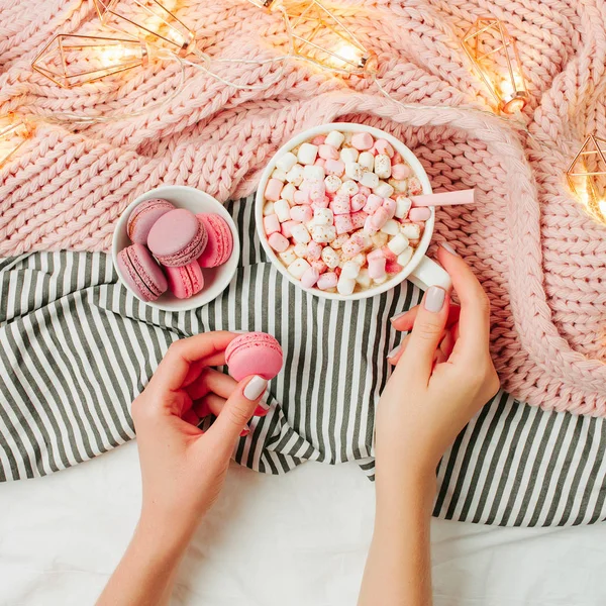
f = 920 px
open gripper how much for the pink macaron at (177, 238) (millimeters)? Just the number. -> 40
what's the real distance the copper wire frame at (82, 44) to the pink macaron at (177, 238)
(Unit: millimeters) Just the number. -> 199
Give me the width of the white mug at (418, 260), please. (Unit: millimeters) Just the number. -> 128
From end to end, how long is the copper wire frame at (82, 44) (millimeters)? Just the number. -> 92
